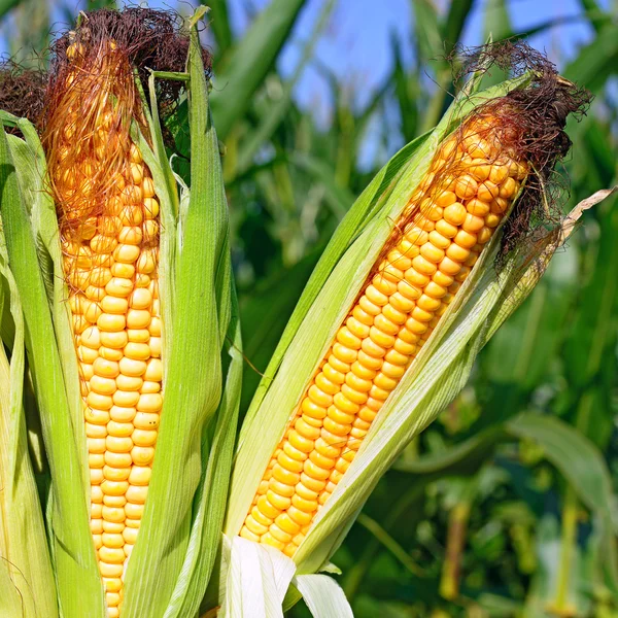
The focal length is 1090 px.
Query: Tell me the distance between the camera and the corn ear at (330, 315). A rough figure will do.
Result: 386 mm
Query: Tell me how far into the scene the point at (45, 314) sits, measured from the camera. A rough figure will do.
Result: 360 mm
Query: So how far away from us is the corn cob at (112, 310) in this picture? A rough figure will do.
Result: 360 mm
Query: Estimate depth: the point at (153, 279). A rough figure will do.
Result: 367 mm
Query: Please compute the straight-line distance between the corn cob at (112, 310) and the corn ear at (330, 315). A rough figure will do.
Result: 77 mm
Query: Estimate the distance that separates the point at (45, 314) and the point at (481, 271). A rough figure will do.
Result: 151 mm
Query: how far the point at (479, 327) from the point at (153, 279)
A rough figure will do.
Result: 118 mm
